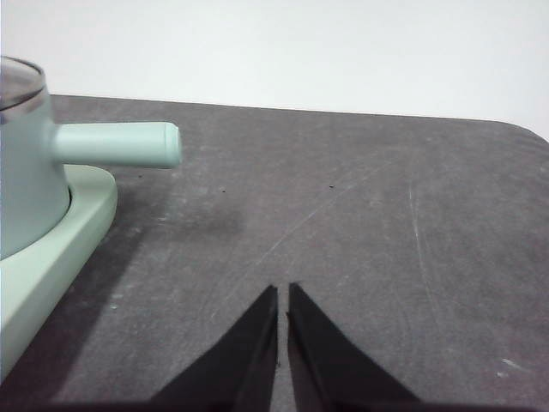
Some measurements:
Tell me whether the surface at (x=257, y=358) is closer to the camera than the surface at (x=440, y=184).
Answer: yes
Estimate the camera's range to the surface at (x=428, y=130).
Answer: About 65.8 cm from the camera.
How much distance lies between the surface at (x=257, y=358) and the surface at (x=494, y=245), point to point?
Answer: Roughly 36.3 cm in a straight line.
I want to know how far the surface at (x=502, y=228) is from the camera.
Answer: About 40.4 cm from the camera.
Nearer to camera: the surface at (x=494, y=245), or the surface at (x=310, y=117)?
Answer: Should be the surface at (x=494, y=245).
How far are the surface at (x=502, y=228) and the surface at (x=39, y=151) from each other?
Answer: Straight line: 41.7 cm.
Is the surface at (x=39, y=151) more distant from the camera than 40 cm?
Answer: no
